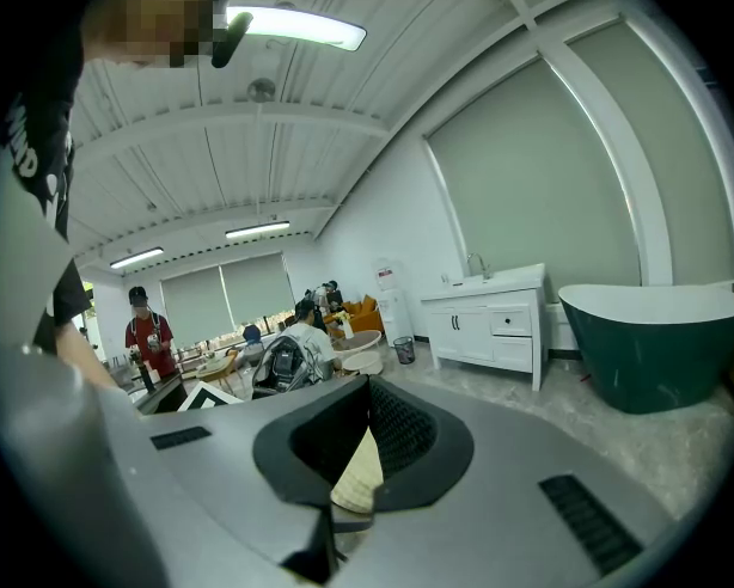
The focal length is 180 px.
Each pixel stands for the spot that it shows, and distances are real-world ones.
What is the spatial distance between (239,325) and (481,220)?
15.886 feet

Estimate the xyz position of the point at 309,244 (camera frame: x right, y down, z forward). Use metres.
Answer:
(-1.489, -1.267, 4.438)

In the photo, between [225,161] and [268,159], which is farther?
[268,159]

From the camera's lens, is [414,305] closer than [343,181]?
Yes

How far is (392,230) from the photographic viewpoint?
2.40 m

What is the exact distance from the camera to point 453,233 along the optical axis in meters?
1.70

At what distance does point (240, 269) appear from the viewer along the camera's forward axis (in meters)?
3.78

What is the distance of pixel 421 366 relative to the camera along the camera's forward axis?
1.86 meters

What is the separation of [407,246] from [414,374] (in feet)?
5.04

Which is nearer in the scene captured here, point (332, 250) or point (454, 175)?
point (454, 175)

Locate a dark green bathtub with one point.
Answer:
(653,340)

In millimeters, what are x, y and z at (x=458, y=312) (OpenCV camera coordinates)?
(725, 150, 1340)

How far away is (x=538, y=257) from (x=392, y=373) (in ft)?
5.92

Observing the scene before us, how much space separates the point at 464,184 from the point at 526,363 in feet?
5.56

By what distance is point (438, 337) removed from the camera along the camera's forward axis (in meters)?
1.59

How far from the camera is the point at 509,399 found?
95.8 centimetres

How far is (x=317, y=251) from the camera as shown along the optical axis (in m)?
4.51

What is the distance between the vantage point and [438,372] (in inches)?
64.74
